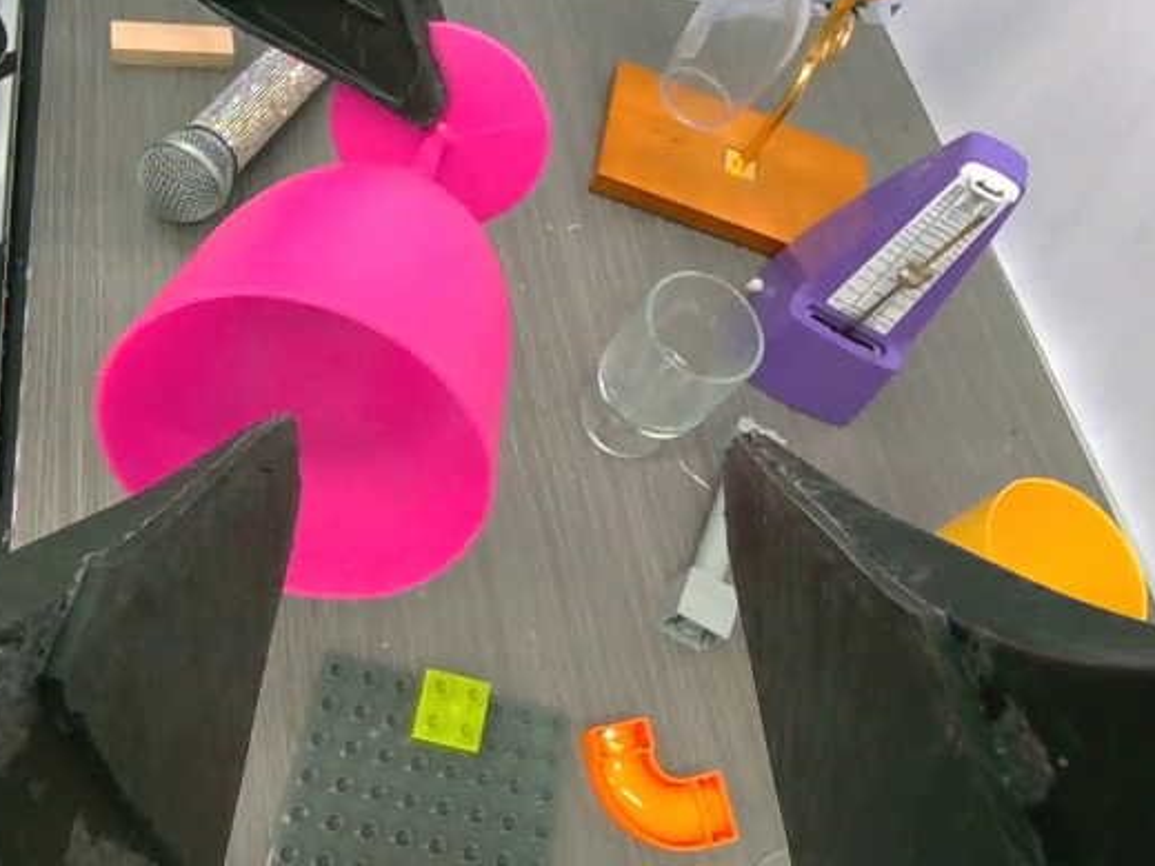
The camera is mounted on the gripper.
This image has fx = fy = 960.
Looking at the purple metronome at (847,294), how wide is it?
About 9.0 centimeters.
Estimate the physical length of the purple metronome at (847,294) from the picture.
About 19.8 centimeters.
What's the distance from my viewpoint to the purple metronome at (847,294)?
About 58.1 centimeters.
